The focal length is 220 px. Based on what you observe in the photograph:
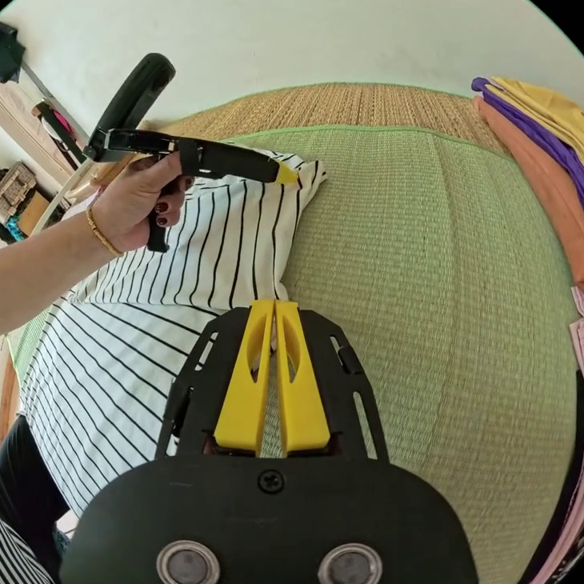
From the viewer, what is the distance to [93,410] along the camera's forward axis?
186 millimetres

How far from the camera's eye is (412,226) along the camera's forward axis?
0.200 metres

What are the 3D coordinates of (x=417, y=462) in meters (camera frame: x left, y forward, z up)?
(-0.092, 0.116, -0.118)

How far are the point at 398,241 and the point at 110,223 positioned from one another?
0.881 ft

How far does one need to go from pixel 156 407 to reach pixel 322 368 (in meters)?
0.192

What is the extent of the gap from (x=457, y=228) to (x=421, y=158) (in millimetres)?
121

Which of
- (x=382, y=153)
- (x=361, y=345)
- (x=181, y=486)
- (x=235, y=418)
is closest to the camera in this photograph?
(x=181, y=486)

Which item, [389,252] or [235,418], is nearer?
[235,418]

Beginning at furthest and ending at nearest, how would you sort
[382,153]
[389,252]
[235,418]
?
[382,153]
[389,252]
[235,418]

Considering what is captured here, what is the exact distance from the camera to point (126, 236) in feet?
0.573

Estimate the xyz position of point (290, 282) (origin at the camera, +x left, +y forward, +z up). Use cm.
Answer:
(0.2, 21.0, 0.9)

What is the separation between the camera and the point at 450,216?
193 mm

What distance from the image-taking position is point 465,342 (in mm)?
144

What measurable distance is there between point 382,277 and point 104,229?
0.839 ft

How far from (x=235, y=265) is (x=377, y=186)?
0.603 feet

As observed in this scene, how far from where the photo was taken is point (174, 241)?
27.3cm

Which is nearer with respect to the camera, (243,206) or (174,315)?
(174,315)

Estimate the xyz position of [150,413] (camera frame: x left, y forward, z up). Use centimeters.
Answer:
(14.0, 17.2, -11.9)

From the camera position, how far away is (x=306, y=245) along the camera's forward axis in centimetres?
22.4

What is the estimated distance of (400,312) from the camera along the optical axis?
0.170m

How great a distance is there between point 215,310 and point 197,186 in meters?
0.238

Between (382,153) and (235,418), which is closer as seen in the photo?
(235,418)

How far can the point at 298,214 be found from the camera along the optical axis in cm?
22.9
